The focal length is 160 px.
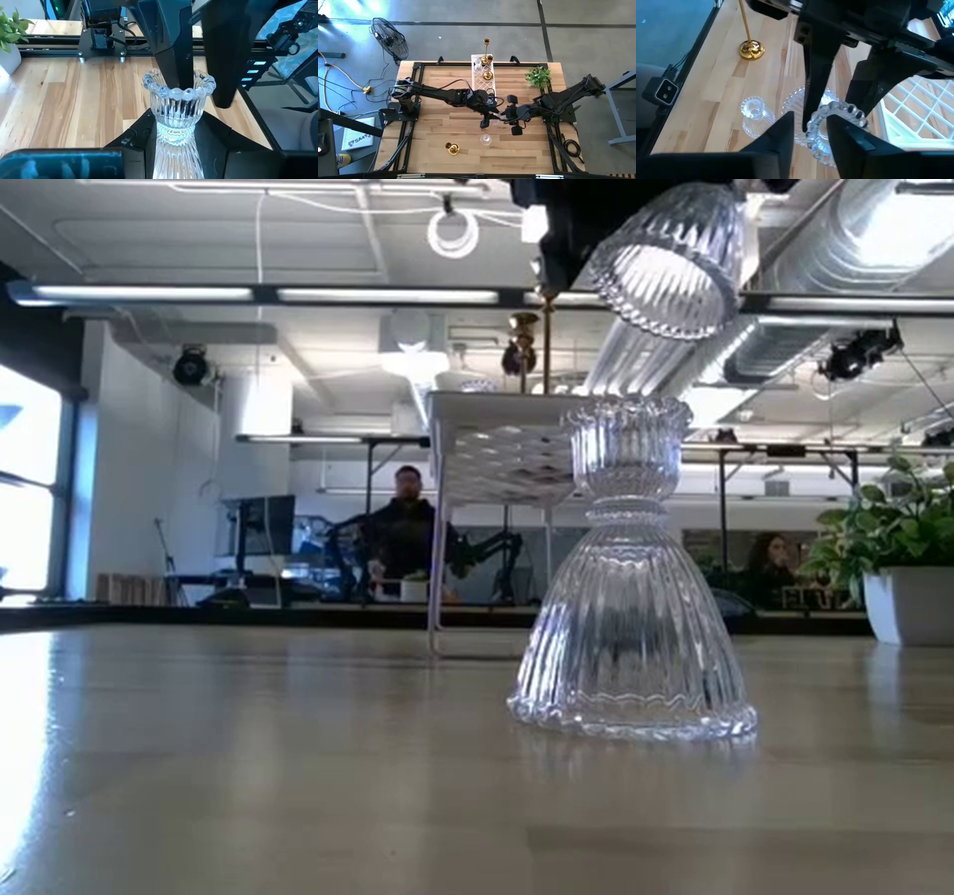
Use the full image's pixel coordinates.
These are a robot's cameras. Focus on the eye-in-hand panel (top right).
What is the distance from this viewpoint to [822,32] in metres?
0.102

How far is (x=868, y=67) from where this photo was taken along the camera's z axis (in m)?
0.127

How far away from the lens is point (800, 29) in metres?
0.112

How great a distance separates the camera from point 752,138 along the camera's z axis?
1.078 feet

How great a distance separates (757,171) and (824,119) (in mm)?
79

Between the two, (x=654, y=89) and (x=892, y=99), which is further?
(x=892, y=99)

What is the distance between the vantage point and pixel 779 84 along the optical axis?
1.294 ft

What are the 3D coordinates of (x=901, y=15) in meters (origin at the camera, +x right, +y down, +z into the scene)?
(0.063, -0.045, 0.098)

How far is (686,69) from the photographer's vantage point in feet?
1.277

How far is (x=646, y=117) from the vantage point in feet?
1.244

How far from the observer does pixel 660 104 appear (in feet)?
1.064

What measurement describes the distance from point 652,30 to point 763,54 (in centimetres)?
173.4

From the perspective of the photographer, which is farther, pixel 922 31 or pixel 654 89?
pixel 922 31

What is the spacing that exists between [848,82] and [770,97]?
200mm

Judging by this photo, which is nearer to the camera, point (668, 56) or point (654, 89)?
point (654, 89)

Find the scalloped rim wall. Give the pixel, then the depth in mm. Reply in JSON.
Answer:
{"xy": [815, 130], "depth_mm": 112}

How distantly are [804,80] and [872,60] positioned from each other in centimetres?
28.5

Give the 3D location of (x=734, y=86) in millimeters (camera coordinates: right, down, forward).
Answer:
(-150, -8, 382)
